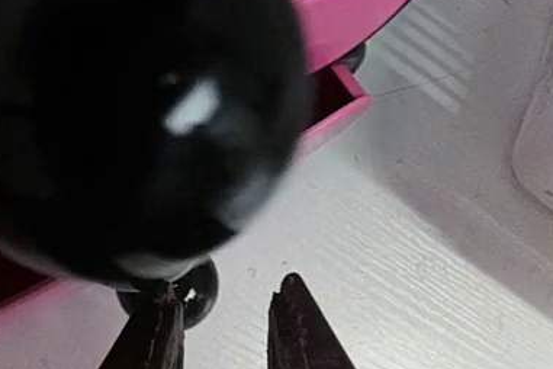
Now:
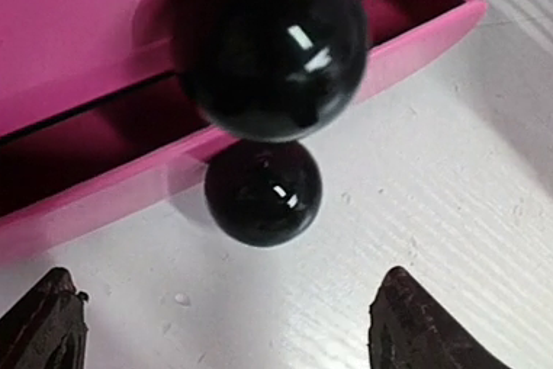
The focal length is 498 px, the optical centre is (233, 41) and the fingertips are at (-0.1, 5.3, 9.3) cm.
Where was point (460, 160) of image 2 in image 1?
[362, 227]
